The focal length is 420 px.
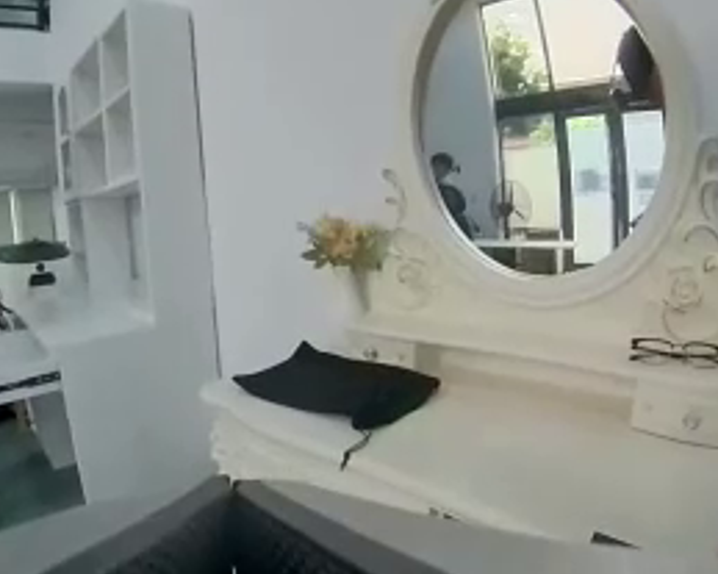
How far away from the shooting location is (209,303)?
4.638 feet

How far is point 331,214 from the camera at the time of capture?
1048 millimetres

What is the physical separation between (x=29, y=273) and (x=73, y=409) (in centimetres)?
136.9

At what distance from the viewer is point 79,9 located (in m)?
1.909

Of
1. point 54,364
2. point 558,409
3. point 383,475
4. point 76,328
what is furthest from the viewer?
point 76,328

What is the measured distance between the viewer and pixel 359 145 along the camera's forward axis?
96.7cm

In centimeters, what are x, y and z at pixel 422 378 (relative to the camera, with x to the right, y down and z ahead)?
(11.6, 16.1, 76.0)

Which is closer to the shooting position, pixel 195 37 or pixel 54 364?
pixel 54 364

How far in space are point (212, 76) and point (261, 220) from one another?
0.551 m

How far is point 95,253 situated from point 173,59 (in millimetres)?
909

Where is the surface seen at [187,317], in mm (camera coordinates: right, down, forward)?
(-580, 109, 1342)

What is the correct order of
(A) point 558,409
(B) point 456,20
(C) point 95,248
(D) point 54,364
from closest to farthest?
(A) point 558,409 → (B) point 456,20 → (D) point 54,364 → (C) point 95,248

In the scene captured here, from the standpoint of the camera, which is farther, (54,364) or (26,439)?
(26,439)

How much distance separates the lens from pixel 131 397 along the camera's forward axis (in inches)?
46.83

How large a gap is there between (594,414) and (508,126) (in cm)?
51.4

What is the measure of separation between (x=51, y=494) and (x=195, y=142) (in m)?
1.560

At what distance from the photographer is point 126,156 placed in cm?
127.3

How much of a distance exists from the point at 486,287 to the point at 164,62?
1221 millimetres

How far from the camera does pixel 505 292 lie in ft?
2.662

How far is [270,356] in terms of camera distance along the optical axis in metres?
1.272

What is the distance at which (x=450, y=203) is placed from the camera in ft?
2.861

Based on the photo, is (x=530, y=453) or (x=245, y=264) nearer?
(x=530, y=453)

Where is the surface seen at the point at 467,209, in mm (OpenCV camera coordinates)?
(218, -152, 856)
